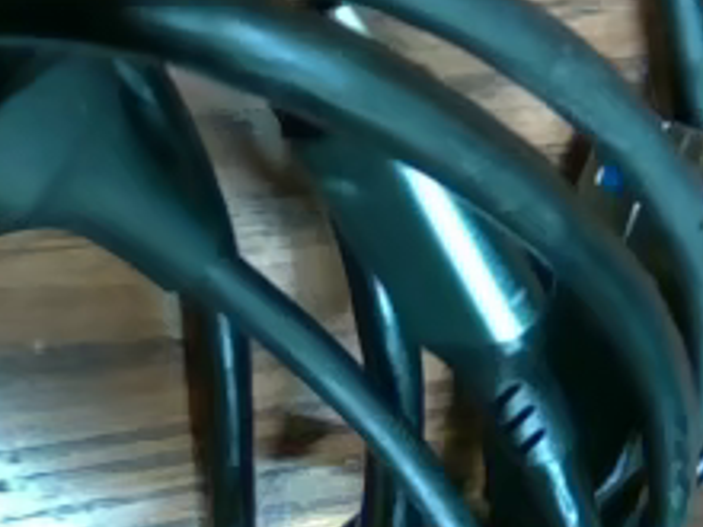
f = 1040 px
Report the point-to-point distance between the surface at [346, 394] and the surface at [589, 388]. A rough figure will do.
1 inch.
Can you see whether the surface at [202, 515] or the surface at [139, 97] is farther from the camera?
The surface at [202, 515].
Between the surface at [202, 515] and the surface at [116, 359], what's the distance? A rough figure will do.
1 inch.
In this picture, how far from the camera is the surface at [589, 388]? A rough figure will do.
4 inches.
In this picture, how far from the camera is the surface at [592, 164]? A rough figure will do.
4 inches.
